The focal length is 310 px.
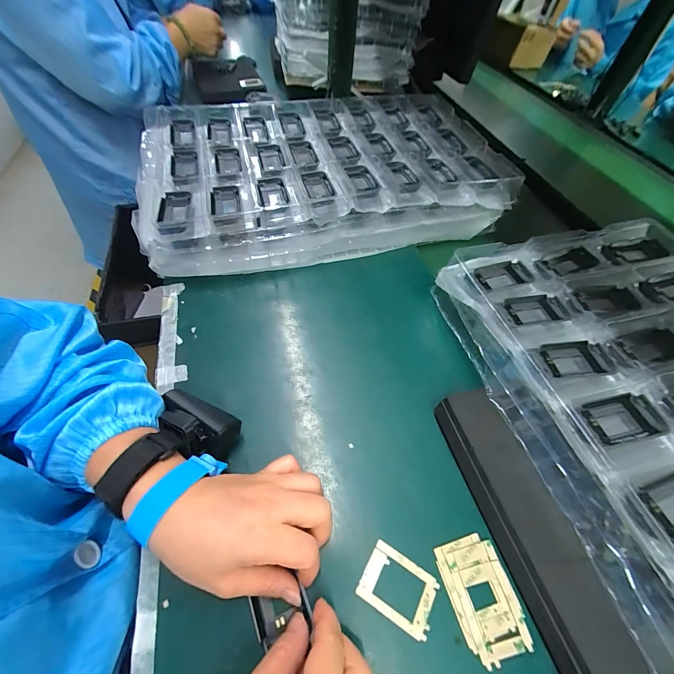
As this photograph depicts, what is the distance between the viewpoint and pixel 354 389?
1.092ft

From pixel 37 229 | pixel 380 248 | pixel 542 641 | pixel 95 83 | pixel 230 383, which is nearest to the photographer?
pixel 542 641

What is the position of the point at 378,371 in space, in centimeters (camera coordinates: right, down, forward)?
(4.5, 3.8, 34.5)

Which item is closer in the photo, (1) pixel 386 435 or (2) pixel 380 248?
(1) pixel 386 435

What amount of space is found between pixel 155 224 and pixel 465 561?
425 millimetres

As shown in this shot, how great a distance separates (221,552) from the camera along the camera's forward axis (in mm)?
197

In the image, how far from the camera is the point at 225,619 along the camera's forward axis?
231mm

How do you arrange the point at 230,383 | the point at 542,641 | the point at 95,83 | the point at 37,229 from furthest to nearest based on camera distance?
the point at 37,229
the point at 95,83
the point at 230,383
the point at 542,641

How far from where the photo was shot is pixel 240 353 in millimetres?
352

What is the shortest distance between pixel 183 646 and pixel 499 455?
273 mm

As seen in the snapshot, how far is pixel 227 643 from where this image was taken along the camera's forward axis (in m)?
0.223

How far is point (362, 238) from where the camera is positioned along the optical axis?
42.8 cm

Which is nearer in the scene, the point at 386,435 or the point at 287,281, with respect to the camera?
the point at 386,435

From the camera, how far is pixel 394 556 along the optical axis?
0.822 feet

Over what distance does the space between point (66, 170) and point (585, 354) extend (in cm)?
97.1

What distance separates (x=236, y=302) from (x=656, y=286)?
19.01 inches

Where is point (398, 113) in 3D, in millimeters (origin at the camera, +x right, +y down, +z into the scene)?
(95, -348, 489)

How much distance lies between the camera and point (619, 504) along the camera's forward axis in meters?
0.228

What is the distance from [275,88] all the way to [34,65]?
387mm

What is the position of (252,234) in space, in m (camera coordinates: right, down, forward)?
(-0.103, -0.124, 0.379)

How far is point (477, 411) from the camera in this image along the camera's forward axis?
0.285 metres

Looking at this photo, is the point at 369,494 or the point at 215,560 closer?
the point at 215,560

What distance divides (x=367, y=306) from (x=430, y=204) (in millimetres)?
161
